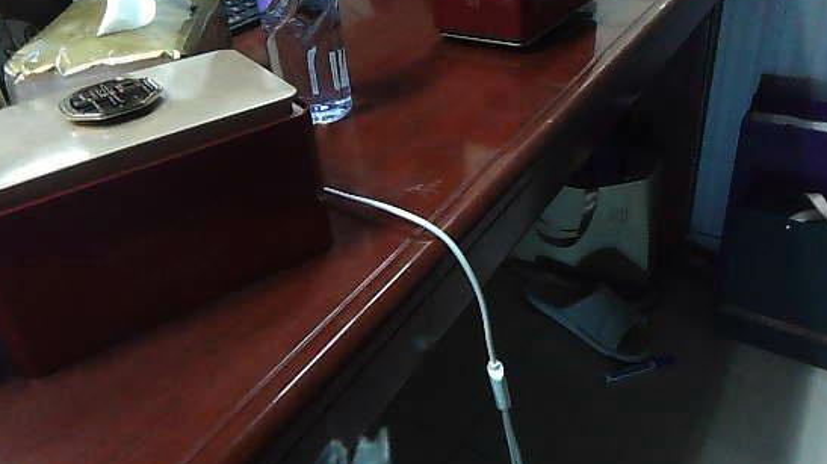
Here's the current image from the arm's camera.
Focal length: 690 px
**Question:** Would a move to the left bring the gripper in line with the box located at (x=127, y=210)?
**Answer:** yep

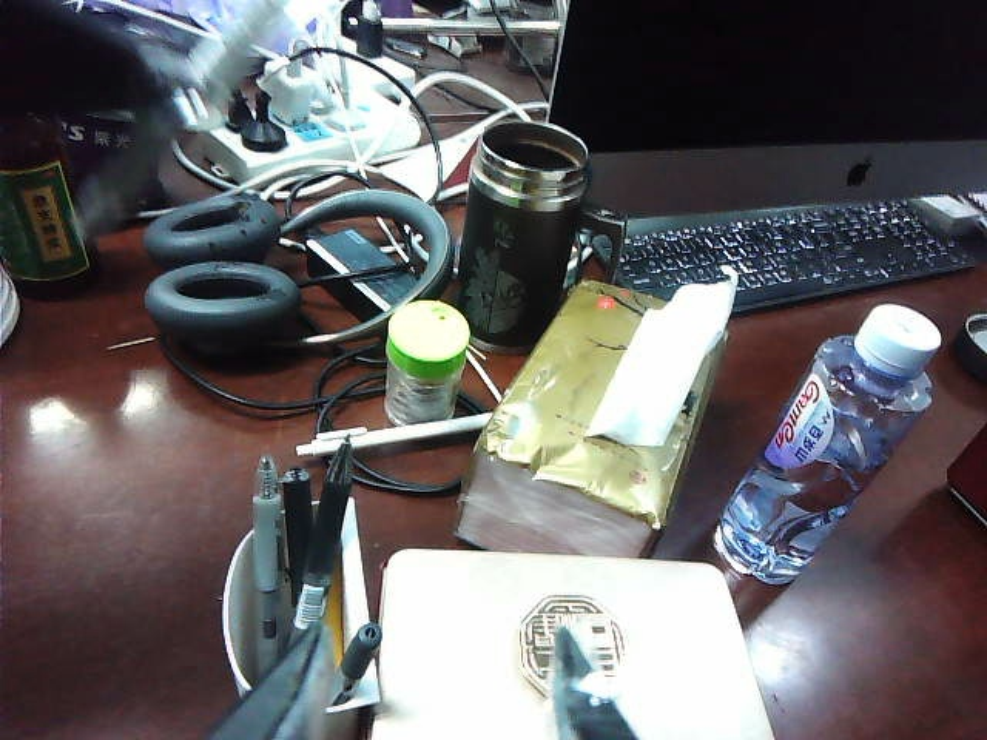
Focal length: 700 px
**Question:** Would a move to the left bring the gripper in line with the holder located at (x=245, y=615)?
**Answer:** yep

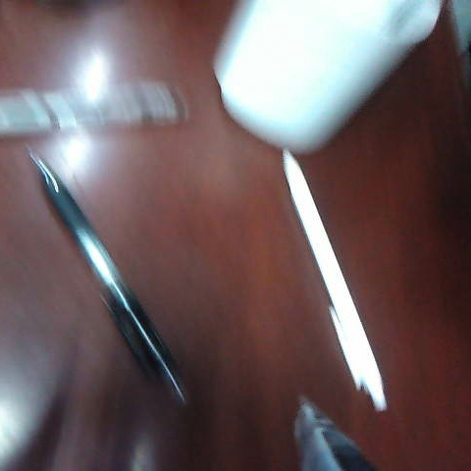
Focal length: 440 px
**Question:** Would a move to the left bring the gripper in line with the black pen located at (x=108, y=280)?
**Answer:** yep

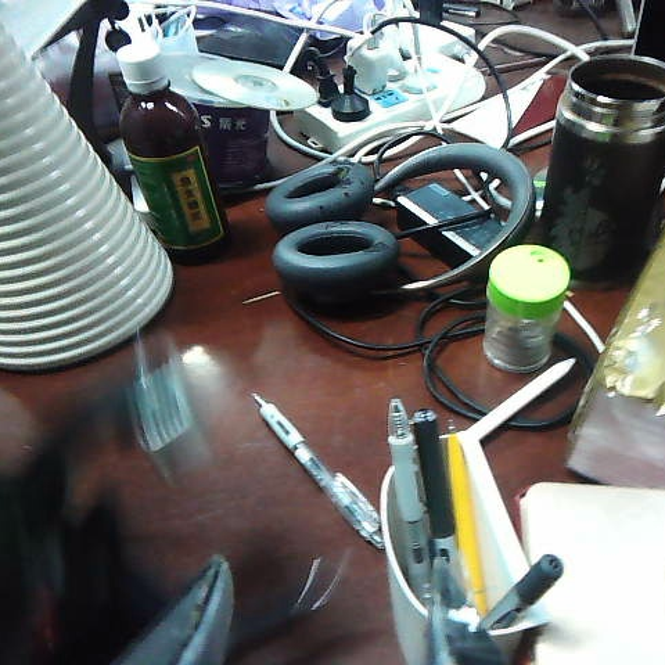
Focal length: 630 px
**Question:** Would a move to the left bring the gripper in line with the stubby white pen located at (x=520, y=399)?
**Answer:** nope

